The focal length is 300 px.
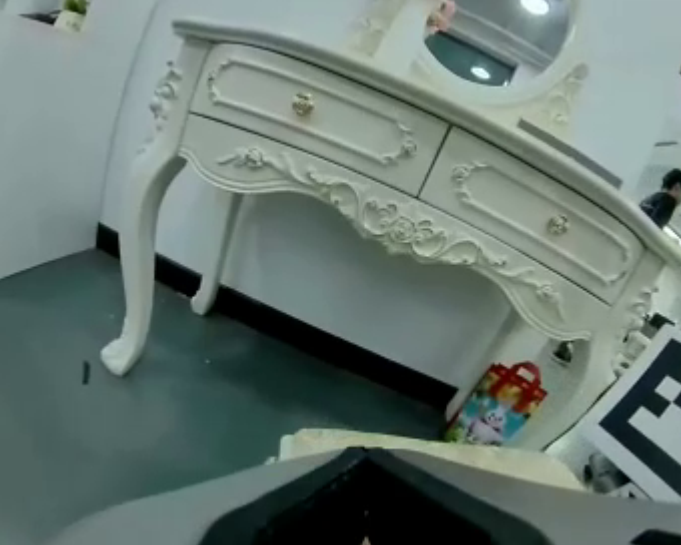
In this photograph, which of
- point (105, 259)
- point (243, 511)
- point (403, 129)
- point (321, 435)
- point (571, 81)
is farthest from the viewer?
point (105, 259)

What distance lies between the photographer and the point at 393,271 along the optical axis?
0.884 m

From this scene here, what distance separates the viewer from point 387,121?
1.320ft

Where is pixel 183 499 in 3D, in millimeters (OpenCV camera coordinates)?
(-43, 60, 63)

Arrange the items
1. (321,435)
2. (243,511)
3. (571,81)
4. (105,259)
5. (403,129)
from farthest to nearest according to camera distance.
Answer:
(105,259)
(571,81)
(403,129)
(321,435)
(243,511)

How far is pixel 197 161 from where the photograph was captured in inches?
17.61

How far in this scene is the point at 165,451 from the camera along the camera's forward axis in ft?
1.671

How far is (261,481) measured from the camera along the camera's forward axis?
7.6 centimetres

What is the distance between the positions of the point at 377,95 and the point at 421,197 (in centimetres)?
15.9

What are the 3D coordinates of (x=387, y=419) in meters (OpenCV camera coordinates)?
(0.141, 0.451, 0.847)

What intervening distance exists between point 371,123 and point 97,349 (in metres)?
0.812

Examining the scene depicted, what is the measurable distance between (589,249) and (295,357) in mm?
849

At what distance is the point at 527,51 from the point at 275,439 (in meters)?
1.242

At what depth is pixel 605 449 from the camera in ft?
0.237

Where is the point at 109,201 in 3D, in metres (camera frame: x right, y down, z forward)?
(-0.876, -0.280, 0.992)

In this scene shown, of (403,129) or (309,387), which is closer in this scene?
(403,129)

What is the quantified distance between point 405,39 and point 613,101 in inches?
24.31

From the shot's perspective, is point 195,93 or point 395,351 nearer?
point 195,93

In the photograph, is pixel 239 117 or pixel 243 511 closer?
pixel 243 511

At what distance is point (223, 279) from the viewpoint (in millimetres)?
988

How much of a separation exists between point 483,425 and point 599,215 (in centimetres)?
65.9

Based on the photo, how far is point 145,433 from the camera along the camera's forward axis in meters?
0.523

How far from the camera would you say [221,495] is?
0.067 metres
